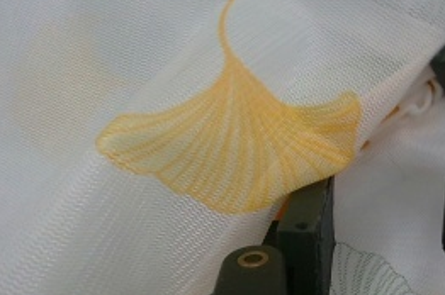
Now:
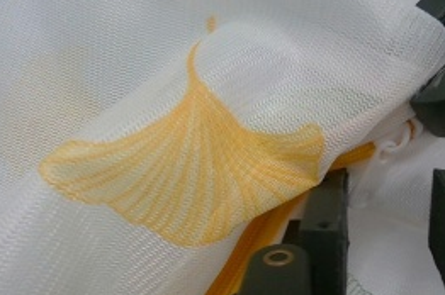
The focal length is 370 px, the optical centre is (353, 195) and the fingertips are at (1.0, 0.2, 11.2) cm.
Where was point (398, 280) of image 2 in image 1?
[430, 264]
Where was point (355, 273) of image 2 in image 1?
[385, 255]
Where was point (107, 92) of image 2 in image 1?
[140, 62]
